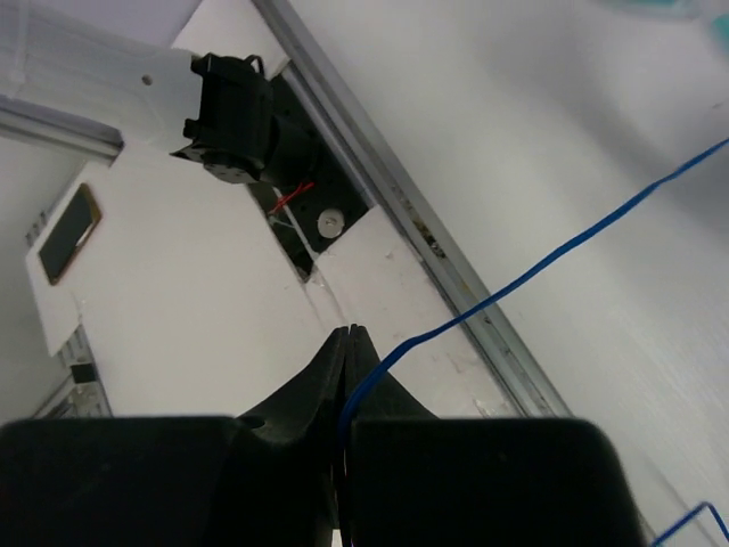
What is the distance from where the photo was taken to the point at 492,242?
360mm

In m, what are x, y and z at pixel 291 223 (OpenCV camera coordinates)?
(-0.080, -0.056, 0.479)

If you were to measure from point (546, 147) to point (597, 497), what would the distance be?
13.90 inches

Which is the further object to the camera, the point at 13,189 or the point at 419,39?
the point at 13,189

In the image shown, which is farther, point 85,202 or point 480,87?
point 85,202

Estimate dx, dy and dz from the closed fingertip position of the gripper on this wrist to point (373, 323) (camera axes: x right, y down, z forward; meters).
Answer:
(0.011, 0.023, 0.263)

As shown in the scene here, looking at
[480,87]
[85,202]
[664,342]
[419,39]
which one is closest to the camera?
[664,342]

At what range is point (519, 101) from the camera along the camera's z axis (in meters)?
0.354

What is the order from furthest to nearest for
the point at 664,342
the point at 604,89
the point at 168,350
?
the point at 168,350 → the point at 604,89 → the point at 664,342

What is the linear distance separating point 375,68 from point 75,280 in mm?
574

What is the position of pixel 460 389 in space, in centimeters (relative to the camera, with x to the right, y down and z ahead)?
(7.6, 9.1, 36.4)

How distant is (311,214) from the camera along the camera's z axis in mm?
452

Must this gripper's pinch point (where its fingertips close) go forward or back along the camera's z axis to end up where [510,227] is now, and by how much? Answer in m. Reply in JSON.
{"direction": "forward", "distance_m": 0.203}

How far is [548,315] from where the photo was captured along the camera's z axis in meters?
0.334

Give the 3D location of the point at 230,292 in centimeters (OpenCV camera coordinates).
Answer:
(-15.8, 1.8, 52.2)

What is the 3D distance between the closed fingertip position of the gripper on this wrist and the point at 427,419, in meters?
0.116

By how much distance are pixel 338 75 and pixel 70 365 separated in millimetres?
533

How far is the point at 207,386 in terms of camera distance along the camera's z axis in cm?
53.0

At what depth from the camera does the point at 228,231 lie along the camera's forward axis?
1.737 ft

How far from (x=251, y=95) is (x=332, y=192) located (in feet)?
0.401

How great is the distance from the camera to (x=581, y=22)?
332mm

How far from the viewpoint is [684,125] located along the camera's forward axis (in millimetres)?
295

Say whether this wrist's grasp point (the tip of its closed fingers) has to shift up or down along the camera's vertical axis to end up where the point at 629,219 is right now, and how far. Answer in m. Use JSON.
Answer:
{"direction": "up", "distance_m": 0.059}

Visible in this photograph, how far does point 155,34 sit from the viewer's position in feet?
1.909

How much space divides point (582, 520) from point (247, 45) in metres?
0.586

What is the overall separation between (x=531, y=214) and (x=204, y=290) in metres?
0.385

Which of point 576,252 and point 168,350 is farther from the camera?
point 168,350
